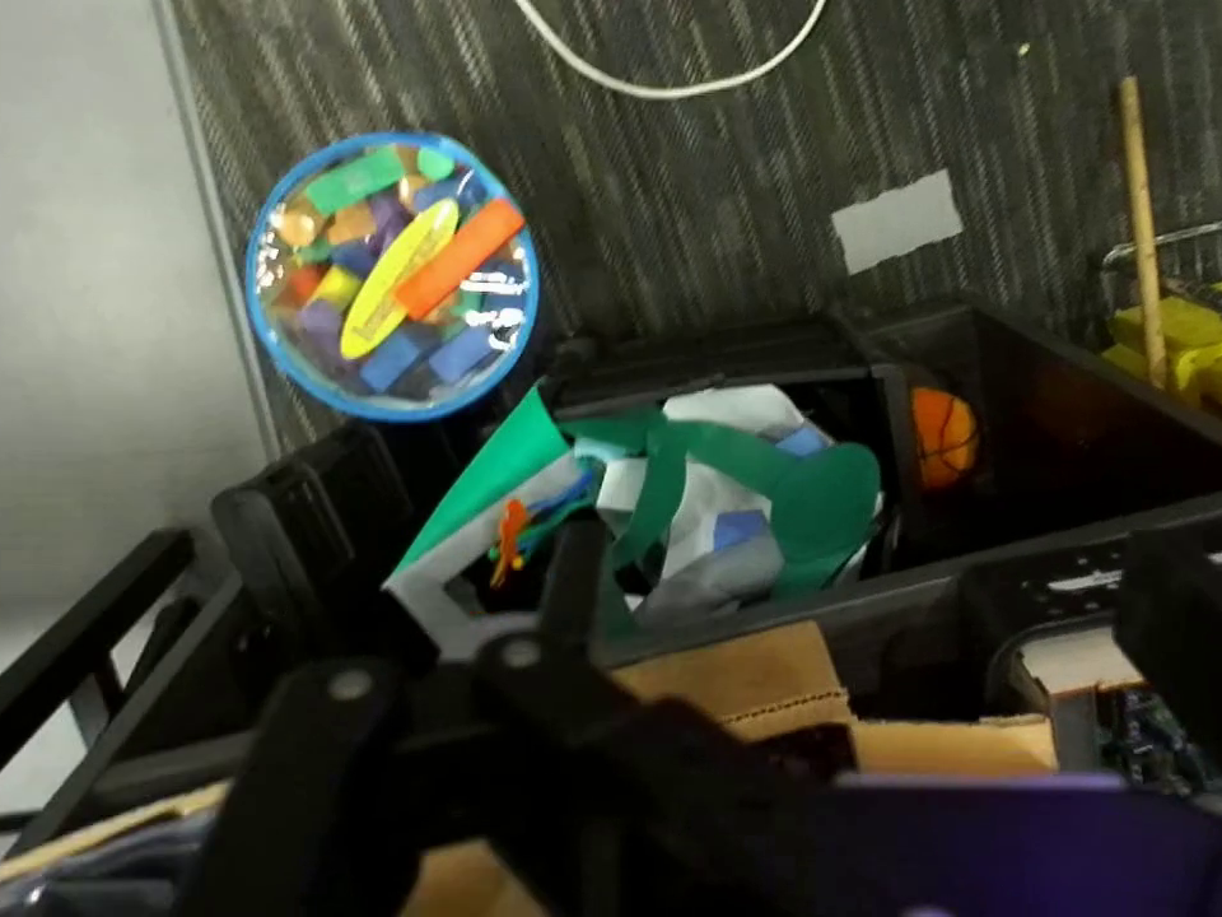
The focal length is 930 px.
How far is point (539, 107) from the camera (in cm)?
131.6
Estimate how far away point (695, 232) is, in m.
1.38
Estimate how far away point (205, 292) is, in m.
1.41
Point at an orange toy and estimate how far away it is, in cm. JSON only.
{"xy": [945, 422], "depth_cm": 123.3}
